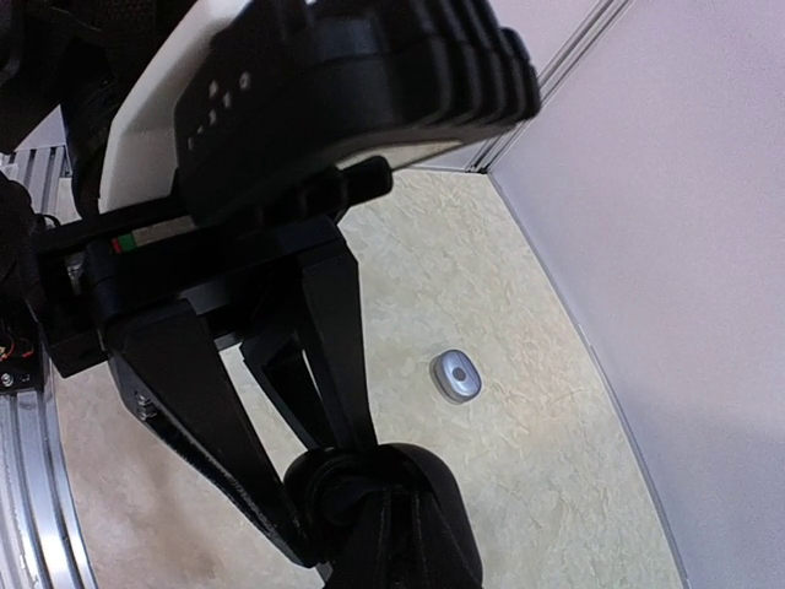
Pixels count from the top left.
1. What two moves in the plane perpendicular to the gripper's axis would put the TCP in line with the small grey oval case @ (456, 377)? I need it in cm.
7.0 cm right; 19.0 cm down
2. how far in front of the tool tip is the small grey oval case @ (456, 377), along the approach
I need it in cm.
31.4 cm
